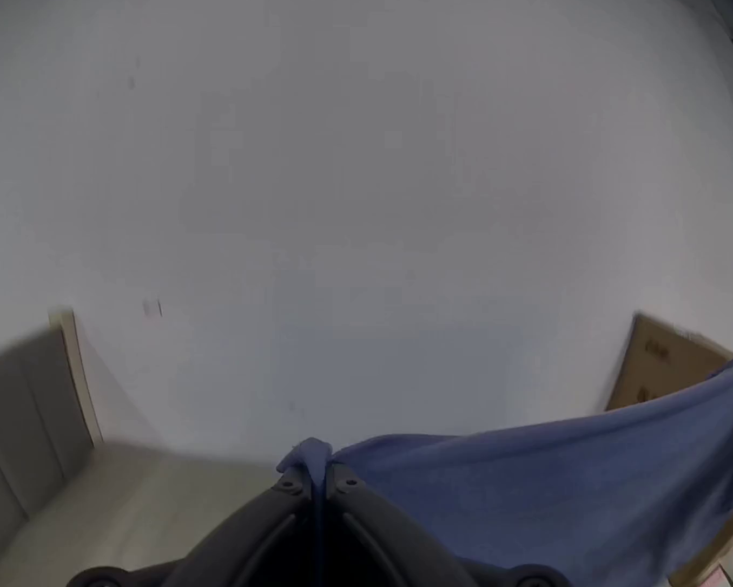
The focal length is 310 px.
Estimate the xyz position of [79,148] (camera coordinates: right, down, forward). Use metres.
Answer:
(-0.663, -0.399, 0.474)

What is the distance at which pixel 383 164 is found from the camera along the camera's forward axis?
57.2 cm

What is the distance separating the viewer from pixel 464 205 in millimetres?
600

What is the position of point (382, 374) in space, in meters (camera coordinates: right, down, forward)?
(0.036, 0.170, 0.638)

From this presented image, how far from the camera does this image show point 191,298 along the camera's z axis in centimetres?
57.0

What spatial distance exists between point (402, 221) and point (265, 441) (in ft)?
1.89

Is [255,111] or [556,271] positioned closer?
[255,111]

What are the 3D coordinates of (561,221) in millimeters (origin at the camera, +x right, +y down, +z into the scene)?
(454, -179, 626)

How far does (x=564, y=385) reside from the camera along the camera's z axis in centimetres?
70.1

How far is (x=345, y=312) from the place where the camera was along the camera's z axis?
609 mm

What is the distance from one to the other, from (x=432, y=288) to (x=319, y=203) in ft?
0.91

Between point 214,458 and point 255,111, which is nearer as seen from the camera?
point 255,111

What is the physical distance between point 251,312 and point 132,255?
30.7cm

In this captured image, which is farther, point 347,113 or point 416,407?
point 416,407

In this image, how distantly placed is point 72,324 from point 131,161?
0.43m

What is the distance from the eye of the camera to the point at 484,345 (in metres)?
0.65

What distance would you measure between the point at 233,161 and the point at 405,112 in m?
0.35

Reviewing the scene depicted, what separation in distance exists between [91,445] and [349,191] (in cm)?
91.1

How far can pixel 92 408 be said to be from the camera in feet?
1.83

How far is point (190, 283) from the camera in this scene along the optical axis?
1.852ft

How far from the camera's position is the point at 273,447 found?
64.3 centimetres
